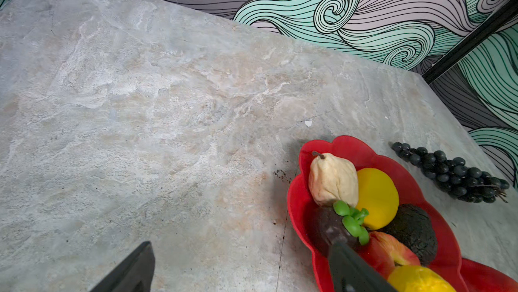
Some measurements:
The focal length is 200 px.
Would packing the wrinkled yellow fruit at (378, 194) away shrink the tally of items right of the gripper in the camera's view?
yes
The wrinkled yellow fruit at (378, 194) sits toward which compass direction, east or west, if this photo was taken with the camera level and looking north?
east
